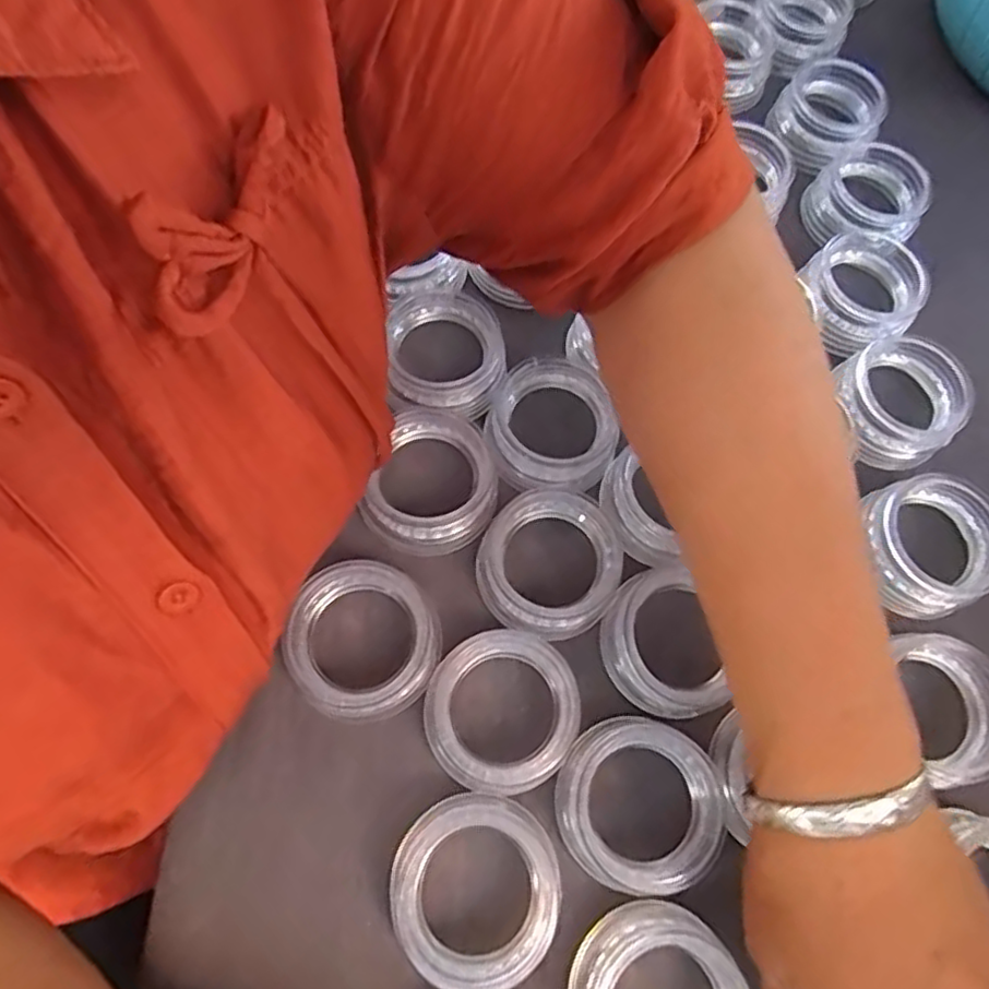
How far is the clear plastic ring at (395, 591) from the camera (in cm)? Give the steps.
Edges: (359, 559), (359, 721)
Real size: about 7.1 cm
Apparent size = 721 - 559 = 162 px
Focal length: about 700 px
Distance = focal length * real size / apparent size = 700 * 7.1 / 162 = 30.7 cm
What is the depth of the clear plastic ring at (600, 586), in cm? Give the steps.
Edges: (549, 489), (549, 640)
Real size: about 7.1 cm
Apparent size = 640 - 489 = 151 px
Distance = focal length * real size / apparent size = 700 * 7.1 / 151 = 32.9 cm
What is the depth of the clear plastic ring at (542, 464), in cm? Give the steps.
Edges: (484, 424), (618, 424)
Real size: about 6.6 cm
Apparent size = 618 - 484 = 134 px
Distance = focal length * real size / apparent size = 700 * 6.6 / 134 = 34.5 cm
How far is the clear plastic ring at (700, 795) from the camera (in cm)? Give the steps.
Edges: (639, 717), (639, 897)
Real size: about 7.5 cm
Apparent size = 897 - 717 = 180 px
Distance = focal length * real size / apparent size = 700 * 7.5 / 180 = 29.2 cm
